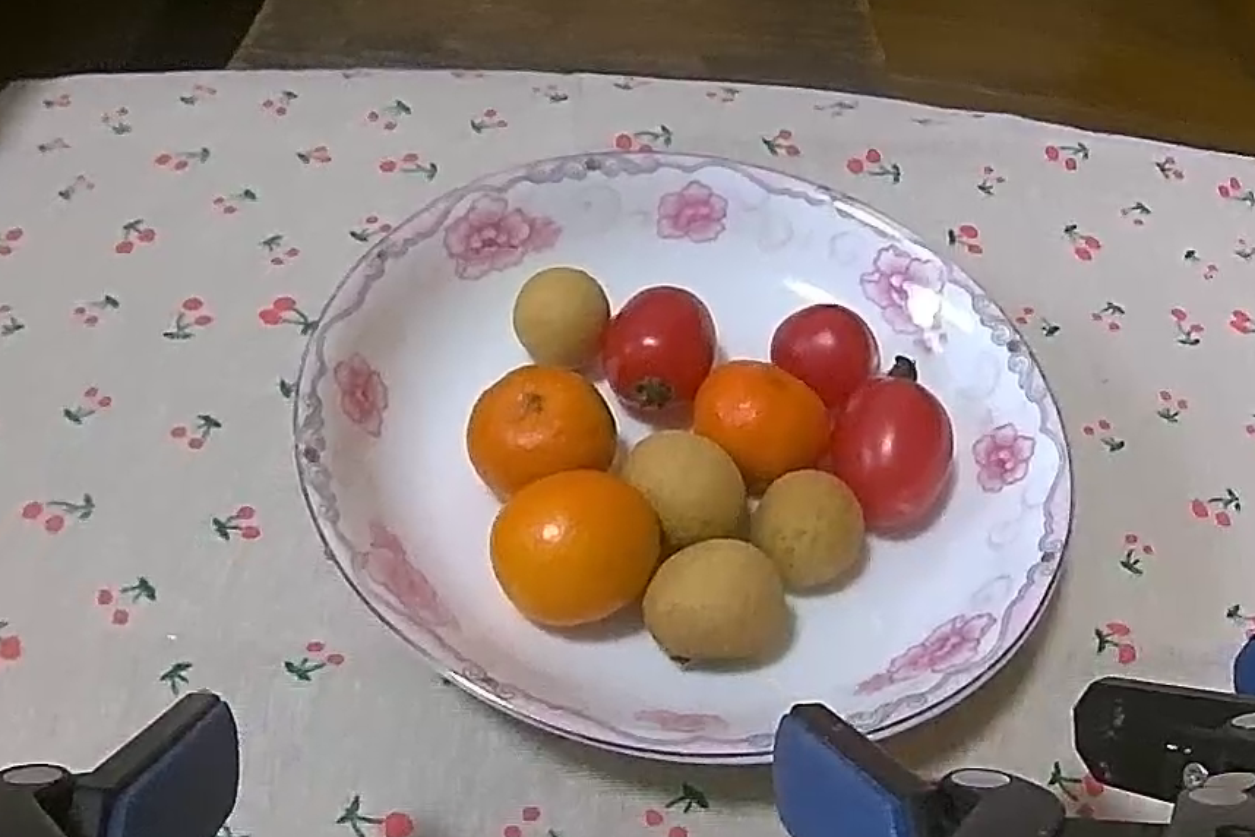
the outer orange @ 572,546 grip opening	3.6 cm
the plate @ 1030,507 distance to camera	24.1 cm
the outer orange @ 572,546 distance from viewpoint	22.6 cm
